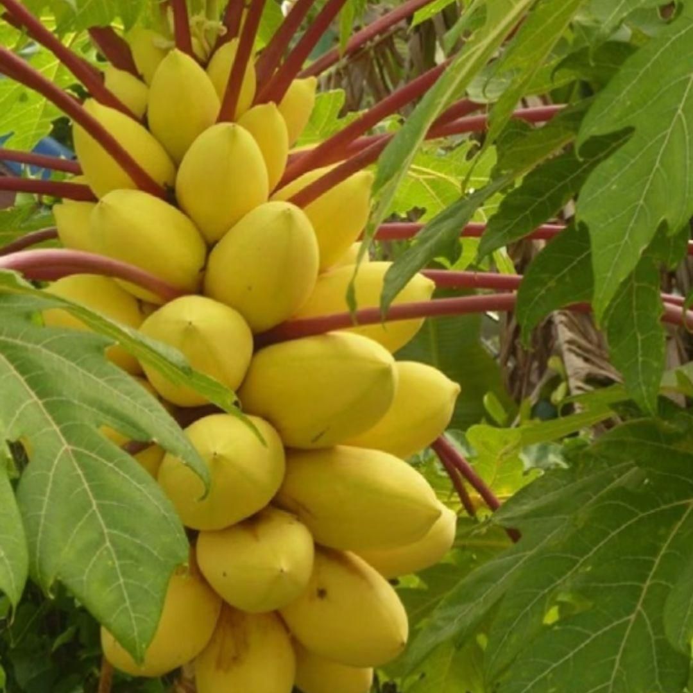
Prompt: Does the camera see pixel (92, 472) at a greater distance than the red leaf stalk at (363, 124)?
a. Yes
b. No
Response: b. No

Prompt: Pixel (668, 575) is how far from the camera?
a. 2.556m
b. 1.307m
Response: a. 2.556m

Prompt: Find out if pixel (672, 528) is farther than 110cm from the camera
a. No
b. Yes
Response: b. Yes

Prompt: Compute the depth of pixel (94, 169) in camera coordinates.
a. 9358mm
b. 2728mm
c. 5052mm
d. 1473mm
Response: b. 2728mm

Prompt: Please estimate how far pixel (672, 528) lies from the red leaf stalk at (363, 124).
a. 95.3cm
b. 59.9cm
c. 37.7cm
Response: b. 59.9cm

